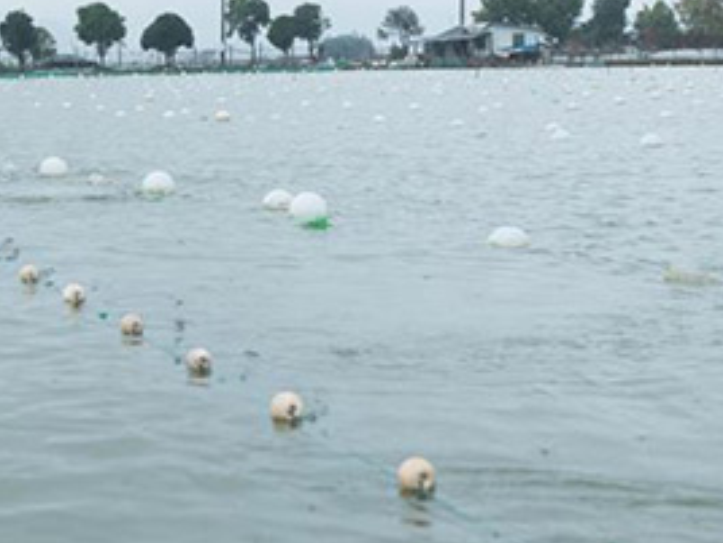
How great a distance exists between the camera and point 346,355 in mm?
8023

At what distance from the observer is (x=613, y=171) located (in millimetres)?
18657

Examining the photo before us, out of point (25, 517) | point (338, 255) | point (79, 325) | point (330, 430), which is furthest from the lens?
point (338, 255)

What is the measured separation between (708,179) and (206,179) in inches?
233

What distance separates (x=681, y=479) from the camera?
583 cm

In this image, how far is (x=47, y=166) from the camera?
19.3 meters

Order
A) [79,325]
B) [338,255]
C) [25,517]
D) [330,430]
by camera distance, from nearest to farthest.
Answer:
[25,517], [330,430], [79,325], [338,255]

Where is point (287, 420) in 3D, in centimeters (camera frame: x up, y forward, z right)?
(-65, 651, -33)

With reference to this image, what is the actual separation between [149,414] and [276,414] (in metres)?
0.62

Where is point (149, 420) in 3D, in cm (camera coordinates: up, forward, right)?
(-66, 663, -95)

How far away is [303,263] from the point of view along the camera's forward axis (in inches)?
443

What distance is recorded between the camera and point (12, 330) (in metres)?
8.54

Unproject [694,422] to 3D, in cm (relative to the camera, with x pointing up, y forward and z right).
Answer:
(-66, 666, 145)

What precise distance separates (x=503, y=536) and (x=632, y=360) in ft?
9.42

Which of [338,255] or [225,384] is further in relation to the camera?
[338,255]

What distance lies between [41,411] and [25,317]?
2.36 m

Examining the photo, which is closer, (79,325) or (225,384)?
(225,384)

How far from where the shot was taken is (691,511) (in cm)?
547

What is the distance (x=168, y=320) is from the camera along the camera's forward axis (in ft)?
29.5

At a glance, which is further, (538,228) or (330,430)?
(538,228)

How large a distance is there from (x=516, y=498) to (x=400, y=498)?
425 millimetres

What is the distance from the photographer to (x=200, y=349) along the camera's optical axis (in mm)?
7874

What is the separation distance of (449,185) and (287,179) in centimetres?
210
